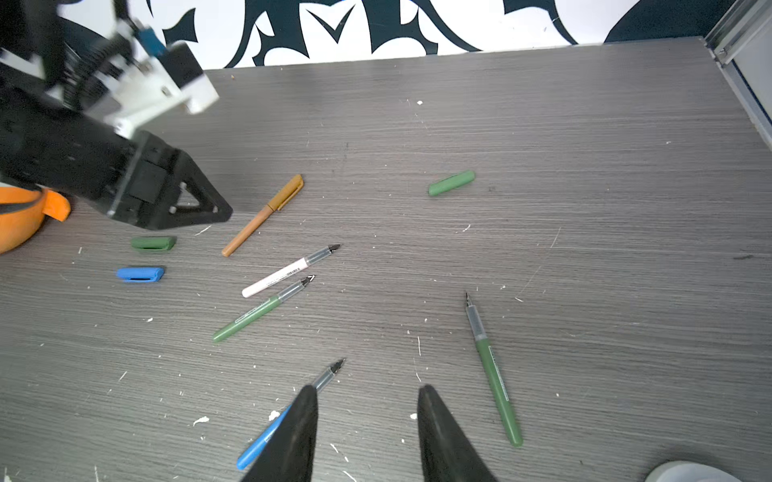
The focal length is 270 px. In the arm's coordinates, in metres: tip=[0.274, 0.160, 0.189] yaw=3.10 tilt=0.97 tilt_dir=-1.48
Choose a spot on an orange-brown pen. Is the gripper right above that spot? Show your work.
Orange-brown pen: pixel (290, 189)
Spot straight below the gripper: (402, 397)
Error right in the picture ~ -0.135 m
Error up in the picture ~ 0.233 m
Picture right, in the arm's axes = (cos(yaw), sin(yaw)) = (cos(3.10), sin(3.10)) = (-0.999, 0.042)
Picture up, in the arm's axes = (-sin(yaw), cos(yaw)) = (-0.042, -0.999)
Move = error right * picture right + error up * picture up = -0.135 * (-0.999, 0.042) + 0.233 * (-0.042, -0.999) = (0.125, -0.238) m
New position = tip + move = (0.274, 0.160) + (0.125, -0.238) = (0.399, -0.078) m
Length of the move = sqrt(0.125**2 + (-0.238)**2) = 0.269 m
Lined up (within 0.02 m)? 0.269 >= 0.02, so no
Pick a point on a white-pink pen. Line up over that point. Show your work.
White-pink pen: pixel (323, 253)
Spot straight below the gripper: (402, 397)
Error right in the picture ~ -0.084 m
Error up in the picture ~ 0.141 m
Picture right, in the arm's axes = (cos(yaw), sin(yaw)) = (cos(3.10), sin(3.10)) = (-0.999, 0.042)
Picture up, in the arm's axes = (-sin(yaw), cos(yaw)) = (-0.042, -0.999)
Move = error right * picture right + error up * picture up = -0.084 * (-0.999, 0.042) + 0.141 * (-0.042, -0.999) = (0.078, -0.144) m
New position = tip + move = (0.274, 0.160) + (0.078, -0.144) = (0.352, 0.016) m
Length of the move = sqrt(0.078**2 + (-0.144)**2) = 0.164 m
Lined up already (within 0.02 m)? 0.164 >= 0.02, so no
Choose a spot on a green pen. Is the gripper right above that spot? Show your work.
Green pen: pixel (481, 338)
Spot straight below the gripper: (402, 397)
Error right in the picture ~ 0.077 m
Error up in the picture ~ 0.045 m
Picture right, in the arm's axes = (cos(yaw), sin(yaw)) = (cos(3.10), sin(3.10)) = (-0.999, 0.042)
Picture up, in the arm's axes = (-sin(yaw), cos(yaw)) = (-0.042, -0.999)
Move = error right * picture right + error up * picture up = 0.077 * (-0.999, 0.042) + 0.045 * (-0.042, -0.999) = (-0.079, -0.042) m
New position = tip + move = (0.274, 0.160) + (-0.079, -0.042) = (0.195, 0.118) m
Length of the move = sqrt((-0.079)**2 + (-0.042)**2) = 0.089 m
Lined up (within 0.02 m)? 0.089 >= 0.02, so no
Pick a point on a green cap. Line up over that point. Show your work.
Green cap: pixel (462, 178)
Spot straight below the gripper: (402, 397)
Error right in the picture ~ 0.089 m
Error up in the picture ~ 0.224 m
Picture right, in the arm's axes = (cos(yaw), sin(yaw)) = (cos(3.10), sin(3.10)) = (-0.999, 0.042)
Picture up, in the arm's axes = (-sin(yaw), cos(yaw)) = (-0.042, -0.999)
Move = error right * picture right + error up * picture up = 0.089 * (-0.999, 0.042) + 0.224 * (-0.042, -0.999) = (-0.098, -0.220) m
New position = tip + move = (0.274, 0.160) + (-0.098, -0.220) = (0.176, -0.060) m
Length of the move = sqrt((-0.098)**2 + (-0.220)**2) = 0.241 m
Lined up already (within 0.02 m)? 0.241 >= 0.02, so no
